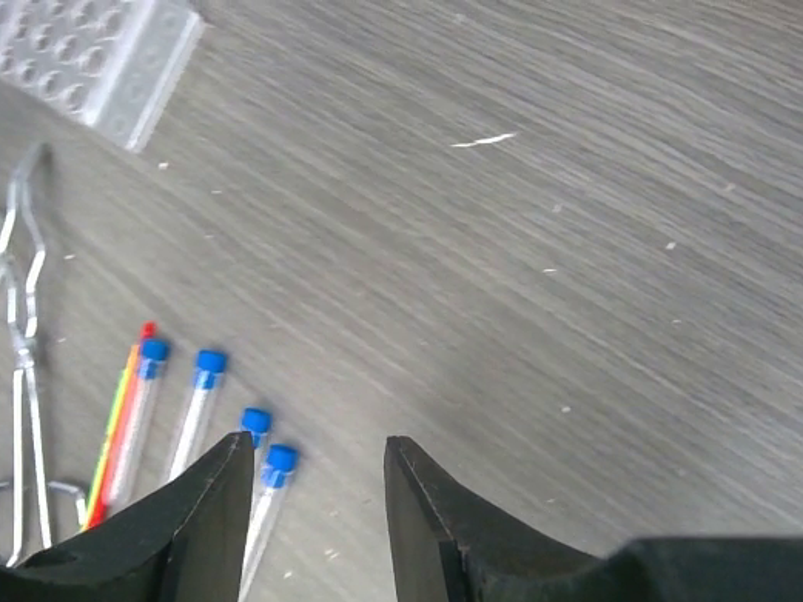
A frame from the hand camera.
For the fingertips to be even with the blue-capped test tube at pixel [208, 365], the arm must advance 10 centimetres.
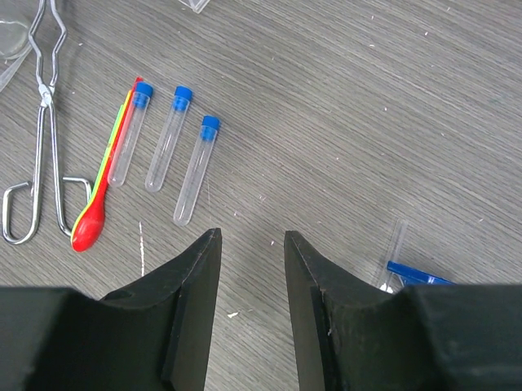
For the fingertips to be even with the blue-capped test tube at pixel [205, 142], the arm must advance 11 centimetres.
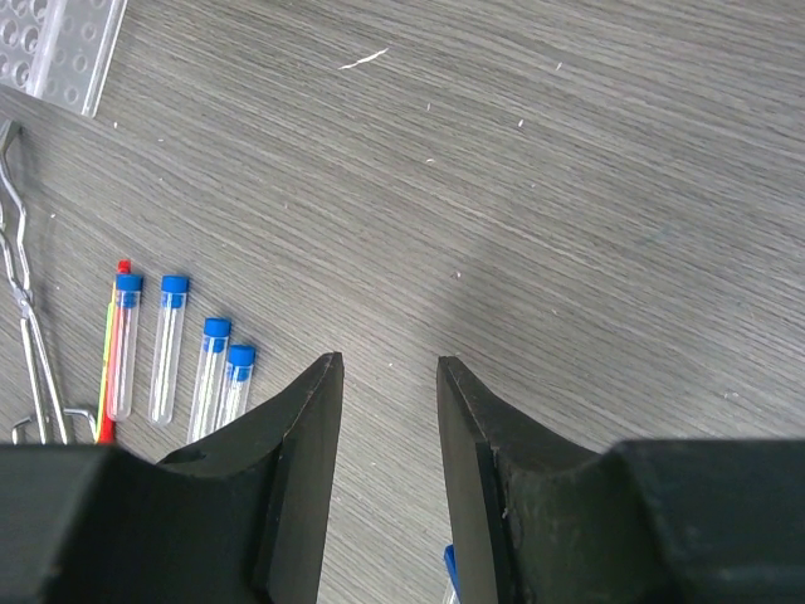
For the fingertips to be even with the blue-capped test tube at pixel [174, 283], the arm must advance 10 centimetres.
